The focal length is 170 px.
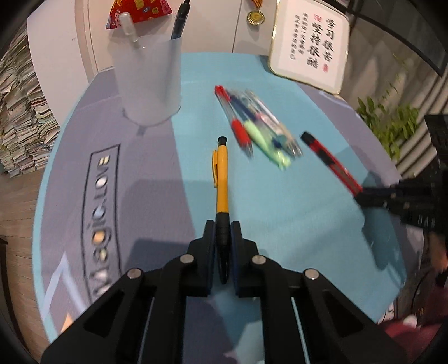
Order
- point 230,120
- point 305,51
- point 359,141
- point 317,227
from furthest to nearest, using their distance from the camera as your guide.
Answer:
point 305,51 → point 359,141 → point 230,120 → point 317,227

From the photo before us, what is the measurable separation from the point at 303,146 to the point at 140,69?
19.9cm

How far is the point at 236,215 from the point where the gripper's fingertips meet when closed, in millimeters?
14

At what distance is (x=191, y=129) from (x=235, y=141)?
5.1 centimetres

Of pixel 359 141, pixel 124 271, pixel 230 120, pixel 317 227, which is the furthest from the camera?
pixel 359 141

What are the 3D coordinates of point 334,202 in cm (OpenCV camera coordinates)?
(11.7, 2.1, 15.8)

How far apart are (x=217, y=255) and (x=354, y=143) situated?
0.280 metres

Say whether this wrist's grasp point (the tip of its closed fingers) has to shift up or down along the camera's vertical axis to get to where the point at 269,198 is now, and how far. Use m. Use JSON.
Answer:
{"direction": "up", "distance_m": 0.020}

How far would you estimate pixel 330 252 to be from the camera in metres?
0.128

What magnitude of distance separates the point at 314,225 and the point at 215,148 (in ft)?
0.405

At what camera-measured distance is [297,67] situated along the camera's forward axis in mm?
287

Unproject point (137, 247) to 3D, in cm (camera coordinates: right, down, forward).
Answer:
(-6.7, 4.9, 11.2)

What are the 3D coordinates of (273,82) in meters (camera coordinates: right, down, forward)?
(0.092, -0.193, 0.281)

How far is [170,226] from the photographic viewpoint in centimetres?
12.6

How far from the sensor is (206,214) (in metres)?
0.136

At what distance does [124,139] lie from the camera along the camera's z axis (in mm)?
165

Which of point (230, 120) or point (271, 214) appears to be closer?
point (271, 214)

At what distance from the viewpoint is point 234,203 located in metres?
0.144

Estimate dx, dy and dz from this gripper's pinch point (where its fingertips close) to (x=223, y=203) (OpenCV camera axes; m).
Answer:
(-0.001, -0.019, 0.004)

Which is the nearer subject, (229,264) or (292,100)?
(229,264)

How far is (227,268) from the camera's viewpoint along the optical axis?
110 millimetres

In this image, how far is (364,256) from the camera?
12.6 cm

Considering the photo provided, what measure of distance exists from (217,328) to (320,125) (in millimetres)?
285

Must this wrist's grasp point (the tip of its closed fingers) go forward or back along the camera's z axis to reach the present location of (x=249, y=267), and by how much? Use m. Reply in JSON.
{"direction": "back", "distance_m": 0.055}

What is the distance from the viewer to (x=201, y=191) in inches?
5.72

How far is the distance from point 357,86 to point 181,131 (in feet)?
2.975

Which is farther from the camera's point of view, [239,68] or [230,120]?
[239,68]
